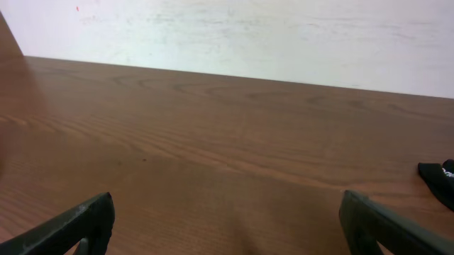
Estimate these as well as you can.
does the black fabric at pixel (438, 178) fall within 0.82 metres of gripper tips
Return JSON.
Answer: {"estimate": true}
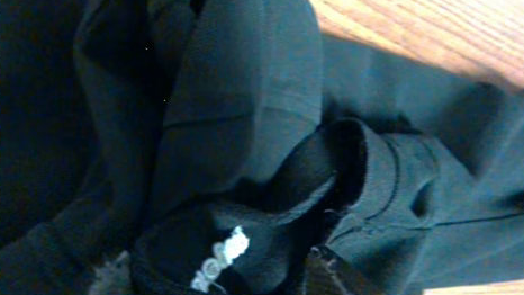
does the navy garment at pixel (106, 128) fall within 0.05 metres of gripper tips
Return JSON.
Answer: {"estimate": false}
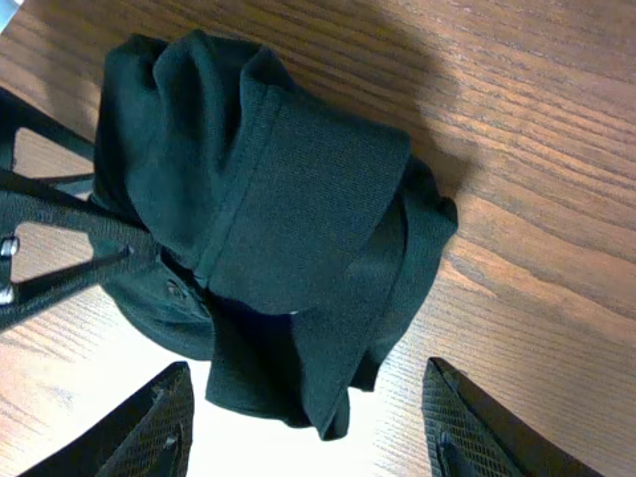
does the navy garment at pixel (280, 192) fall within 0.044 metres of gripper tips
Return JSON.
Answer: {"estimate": false}
